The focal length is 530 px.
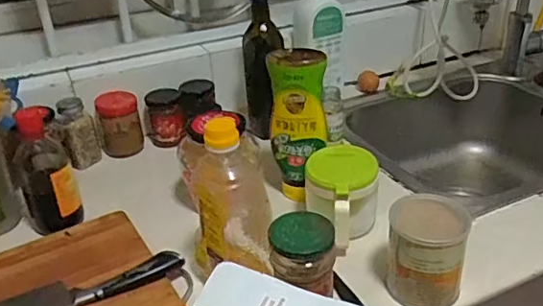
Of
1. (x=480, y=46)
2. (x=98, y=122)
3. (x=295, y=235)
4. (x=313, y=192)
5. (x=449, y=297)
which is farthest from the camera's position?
(x=480, y=46)

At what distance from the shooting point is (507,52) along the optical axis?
3.963 feet

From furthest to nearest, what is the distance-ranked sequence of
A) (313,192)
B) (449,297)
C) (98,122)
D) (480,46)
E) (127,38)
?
1. (480,46)
2. (127,38)
3. (98,122)
4. (313,192)
5. (449,297)

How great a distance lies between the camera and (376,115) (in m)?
1.15

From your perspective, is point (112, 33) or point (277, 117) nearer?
point (277, 117)

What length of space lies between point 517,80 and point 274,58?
0.69 metres

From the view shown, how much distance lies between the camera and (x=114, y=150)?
934 mm

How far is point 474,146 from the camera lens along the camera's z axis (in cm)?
119.9

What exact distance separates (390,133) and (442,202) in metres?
0.58

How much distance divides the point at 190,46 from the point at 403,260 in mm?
632

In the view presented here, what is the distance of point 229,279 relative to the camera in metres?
0.43

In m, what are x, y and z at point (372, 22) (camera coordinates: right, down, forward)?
(0.221, -0.284, 1.164)

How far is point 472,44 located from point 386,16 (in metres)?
0.24

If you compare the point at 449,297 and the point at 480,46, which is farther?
the point at 480,46

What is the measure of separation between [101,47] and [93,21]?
0.05 meters

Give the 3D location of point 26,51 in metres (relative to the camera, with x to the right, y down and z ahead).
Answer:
(-0.425, -0.176, 0.922)

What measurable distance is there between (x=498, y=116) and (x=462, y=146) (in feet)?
0.33

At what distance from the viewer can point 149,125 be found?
949mm

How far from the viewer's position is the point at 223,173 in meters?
0.56

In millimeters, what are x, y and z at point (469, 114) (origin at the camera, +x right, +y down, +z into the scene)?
(431, -84, 1164)

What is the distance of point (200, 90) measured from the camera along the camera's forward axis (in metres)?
0.96

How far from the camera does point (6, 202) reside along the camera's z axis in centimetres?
74.8
